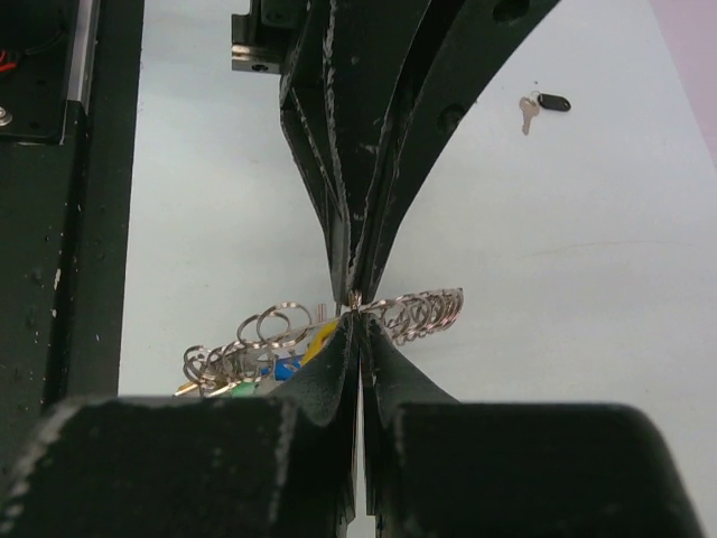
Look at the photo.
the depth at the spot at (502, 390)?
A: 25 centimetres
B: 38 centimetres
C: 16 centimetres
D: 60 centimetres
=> B
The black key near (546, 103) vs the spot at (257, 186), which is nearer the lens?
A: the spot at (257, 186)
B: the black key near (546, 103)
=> A
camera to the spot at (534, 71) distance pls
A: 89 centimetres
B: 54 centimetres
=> B
